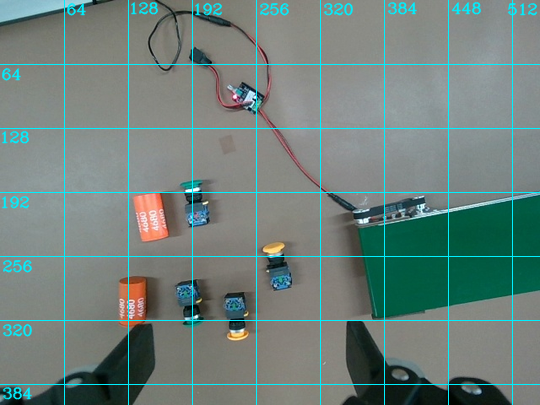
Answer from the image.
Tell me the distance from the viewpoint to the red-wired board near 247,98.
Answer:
0.558 m
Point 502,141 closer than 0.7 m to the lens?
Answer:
Yes
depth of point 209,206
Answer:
0.592 m
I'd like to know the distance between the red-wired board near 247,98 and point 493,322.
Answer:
0.587 m
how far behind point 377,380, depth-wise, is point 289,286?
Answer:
0.464 m
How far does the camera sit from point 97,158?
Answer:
0.594 m
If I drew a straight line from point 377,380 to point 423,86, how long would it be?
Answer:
0.562 m
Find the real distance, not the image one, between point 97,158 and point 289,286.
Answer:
0.418 m
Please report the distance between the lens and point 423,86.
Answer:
0.550 m
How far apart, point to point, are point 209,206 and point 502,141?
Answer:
0.518 m
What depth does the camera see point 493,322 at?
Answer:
0.578 m
